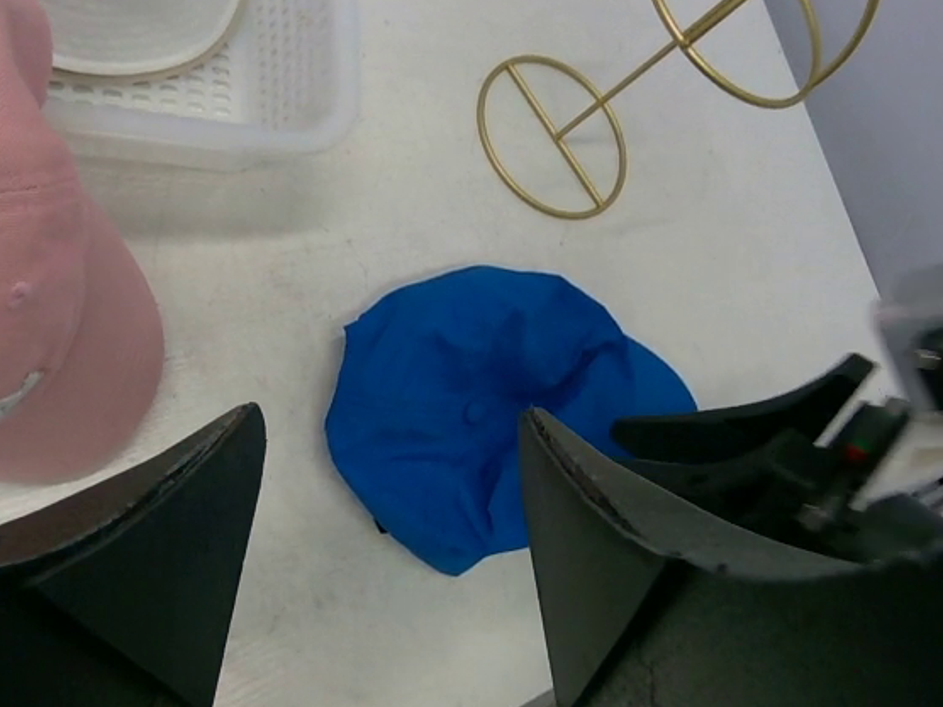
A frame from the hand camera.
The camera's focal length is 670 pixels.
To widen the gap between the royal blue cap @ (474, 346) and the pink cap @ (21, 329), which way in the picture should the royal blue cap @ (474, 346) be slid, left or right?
right
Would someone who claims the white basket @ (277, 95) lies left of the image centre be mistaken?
no
